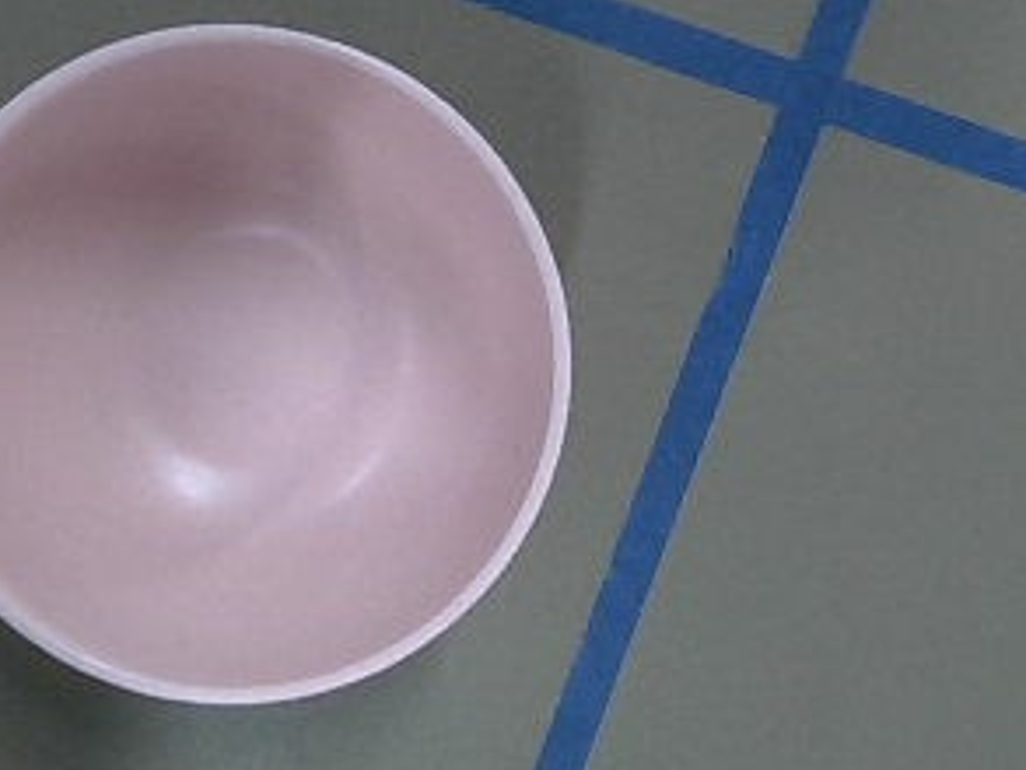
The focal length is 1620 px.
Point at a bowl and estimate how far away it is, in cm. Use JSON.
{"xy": [232, 351], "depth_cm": 33.6}
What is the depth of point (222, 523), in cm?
33.1
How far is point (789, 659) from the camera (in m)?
0.349
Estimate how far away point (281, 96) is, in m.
0.302
